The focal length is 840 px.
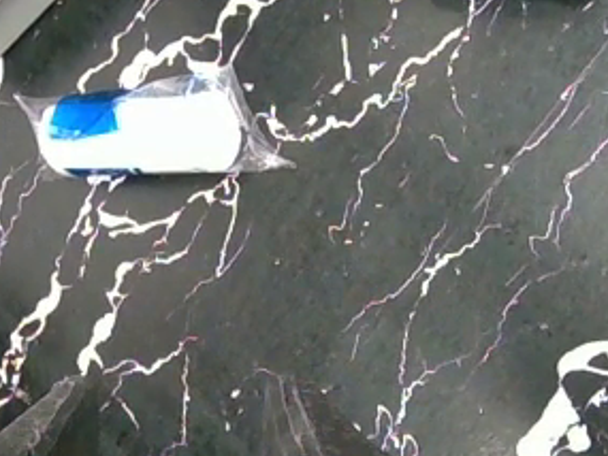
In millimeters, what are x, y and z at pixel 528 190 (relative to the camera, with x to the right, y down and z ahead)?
(71, -12, 279)

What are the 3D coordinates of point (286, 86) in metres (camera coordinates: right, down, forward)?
(-0.007, -0.053, 0.324)

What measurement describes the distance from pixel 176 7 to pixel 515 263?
0.177m

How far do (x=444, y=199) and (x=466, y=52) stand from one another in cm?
5.0

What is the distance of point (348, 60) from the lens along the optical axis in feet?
1.032

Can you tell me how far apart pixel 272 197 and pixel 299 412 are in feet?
0.681

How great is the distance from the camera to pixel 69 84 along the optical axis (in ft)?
1.234

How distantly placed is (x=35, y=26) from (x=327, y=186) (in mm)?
174

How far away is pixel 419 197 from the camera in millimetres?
295

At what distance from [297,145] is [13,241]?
0.150 m

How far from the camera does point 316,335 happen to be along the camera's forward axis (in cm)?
30.5

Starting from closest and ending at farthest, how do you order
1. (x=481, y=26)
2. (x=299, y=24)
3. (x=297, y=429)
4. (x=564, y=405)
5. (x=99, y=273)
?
(x=297, y=429)
(x=564, y=405)
(x=481, y=26)
(x=299, y=24)
(x=99, y=273)

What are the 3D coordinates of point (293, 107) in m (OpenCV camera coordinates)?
(-0.005, -0.045, 0.322)

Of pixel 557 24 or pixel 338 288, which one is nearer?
pixel 557 24

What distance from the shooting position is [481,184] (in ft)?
0.939

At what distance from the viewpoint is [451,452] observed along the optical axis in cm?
27.8

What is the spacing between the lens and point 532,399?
26.9 centimetres

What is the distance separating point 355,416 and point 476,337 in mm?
51

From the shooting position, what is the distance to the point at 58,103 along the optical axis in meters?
0.337

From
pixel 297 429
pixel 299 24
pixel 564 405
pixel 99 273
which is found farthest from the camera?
pixel 99 273

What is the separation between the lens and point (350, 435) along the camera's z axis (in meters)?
0.109

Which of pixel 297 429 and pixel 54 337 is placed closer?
pixel 297 429

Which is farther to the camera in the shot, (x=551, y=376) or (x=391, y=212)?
(x=391, y=212)
